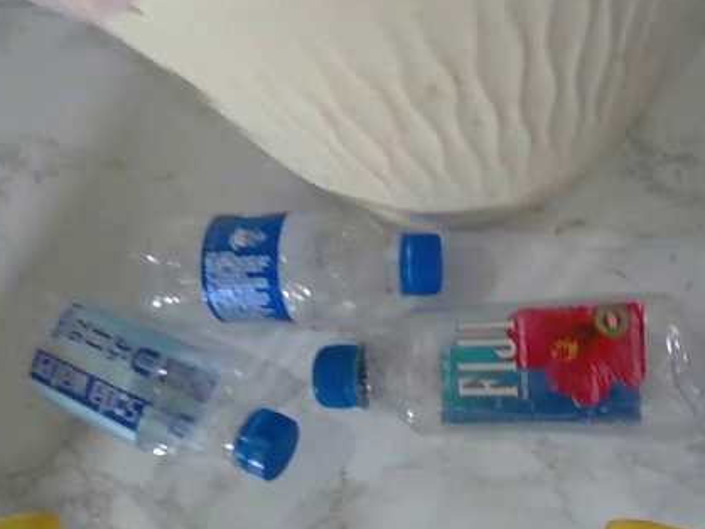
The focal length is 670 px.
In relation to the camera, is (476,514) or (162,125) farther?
(162,125)

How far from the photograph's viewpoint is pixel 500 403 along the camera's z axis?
27.0 cm

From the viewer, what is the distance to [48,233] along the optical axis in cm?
43.3

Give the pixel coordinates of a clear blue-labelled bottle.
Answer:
[295, 267]

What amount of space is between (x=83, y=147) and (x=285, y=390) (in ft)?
0.736

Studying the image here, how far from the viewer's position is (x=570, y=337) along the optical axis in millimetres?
265

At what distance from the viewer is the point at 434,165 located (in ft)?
0.850

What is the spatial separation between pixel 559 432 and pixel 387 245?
0.119m

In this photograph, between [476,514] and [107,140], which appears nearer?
[476,514]

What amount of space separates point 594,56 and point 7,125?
41.2 cm

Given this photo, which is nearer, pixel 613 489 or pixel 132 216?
pixel 613 489

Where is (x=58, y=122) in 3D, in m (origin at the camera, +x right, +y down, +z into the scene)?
(-0.204, -0.099, 0.455)

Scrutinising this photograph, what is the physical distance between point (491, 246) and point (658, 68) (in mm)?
110

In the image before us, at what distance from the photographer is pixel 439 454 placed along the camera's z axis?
32.0cm

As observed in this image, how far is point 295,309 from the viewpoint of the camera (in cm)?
31.9

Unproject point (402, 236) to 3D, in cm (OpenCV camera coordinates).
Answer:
(2.3, -1.3, 31.7)

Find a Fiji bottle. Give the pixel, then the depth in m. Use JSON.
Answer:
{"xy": [547, 368], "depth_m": 0.265}

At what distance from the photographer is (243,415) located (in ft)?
1.170

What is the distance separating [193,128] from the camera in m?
0.417
